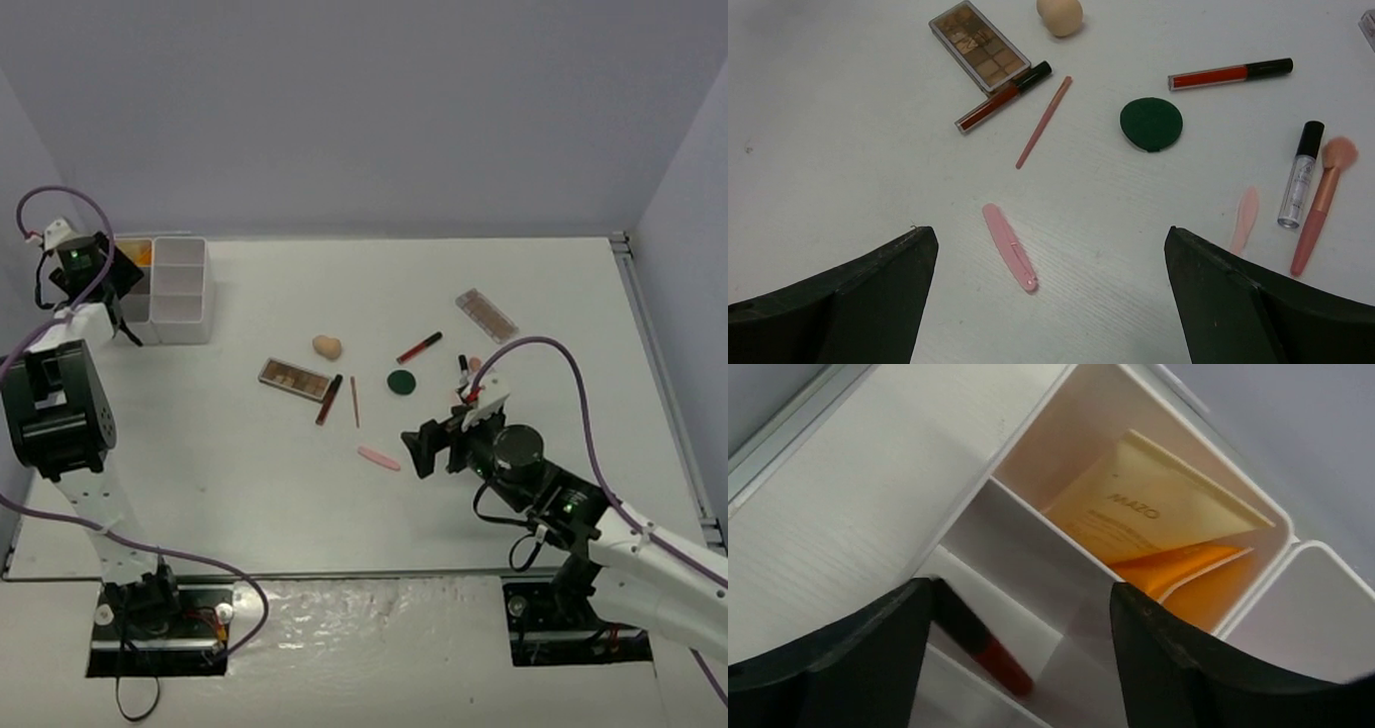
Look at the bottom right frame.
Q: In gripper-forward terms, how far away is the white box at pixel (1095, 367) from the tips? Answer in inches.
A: 1.8 in
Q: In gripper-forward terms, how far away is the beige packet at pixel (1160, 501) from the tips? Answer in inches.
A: 0.7 in
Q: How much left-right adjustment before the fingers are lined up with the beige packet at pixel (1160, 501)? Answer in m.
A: Right by 0.043 m
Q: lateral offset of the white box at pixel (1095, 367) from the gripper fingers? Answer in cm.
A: Right by 2.3 cm
